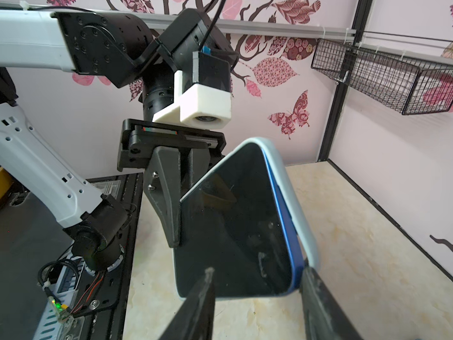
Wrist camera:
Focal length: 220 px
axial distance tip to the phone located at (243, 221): 1.2 in
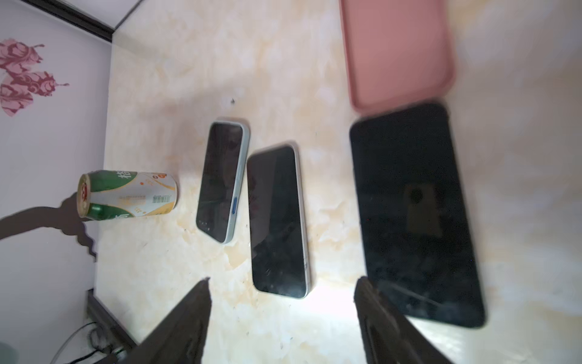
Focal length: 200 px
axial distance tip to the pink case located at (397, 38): 5.3 in
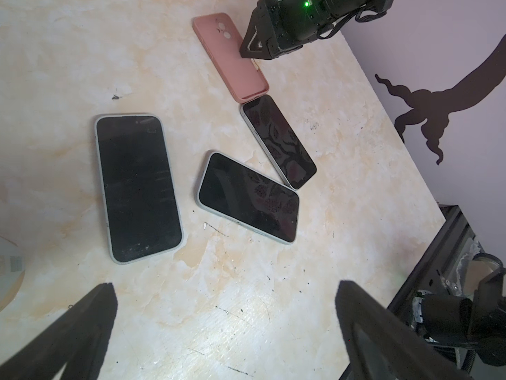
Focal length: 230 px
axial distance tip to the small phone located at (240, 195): 7.6 in
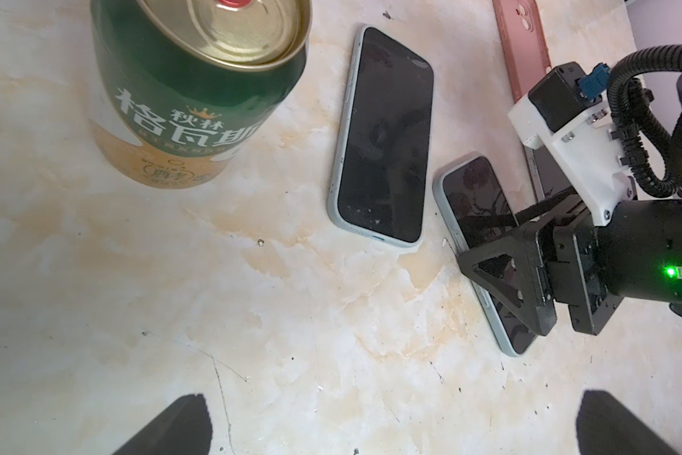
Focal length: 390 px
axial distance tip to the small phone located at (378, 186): 7.1 in
